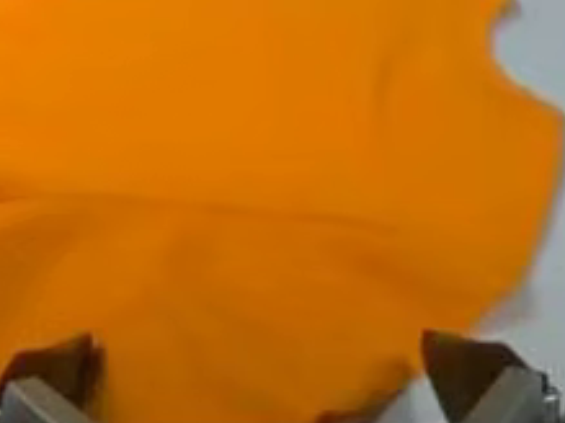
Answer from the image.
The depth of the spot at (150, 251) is 0.265 metres.
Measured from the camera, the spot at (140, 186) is 0.305 metres away.
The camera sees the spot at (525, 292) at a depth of 0.280 metres.
